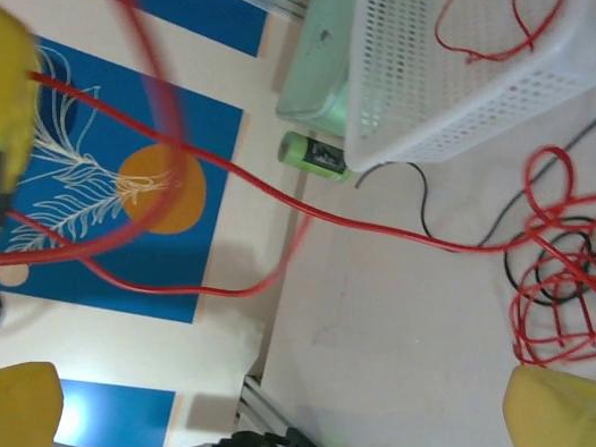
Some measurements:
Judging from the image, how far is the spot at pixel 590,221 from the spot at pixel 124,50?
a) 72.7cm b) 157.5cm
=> a
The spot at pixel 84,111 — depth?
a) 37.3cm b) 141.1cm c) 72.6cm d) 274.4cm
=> c
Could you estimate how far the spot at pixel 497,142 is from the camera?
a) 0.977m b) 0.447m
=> b
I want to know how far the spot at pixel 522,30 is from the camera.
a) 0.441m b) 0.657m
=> a
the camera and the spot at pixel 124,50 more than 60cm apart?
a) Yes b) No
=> a
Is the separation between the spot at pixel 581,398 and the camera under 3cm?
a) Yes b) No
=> b
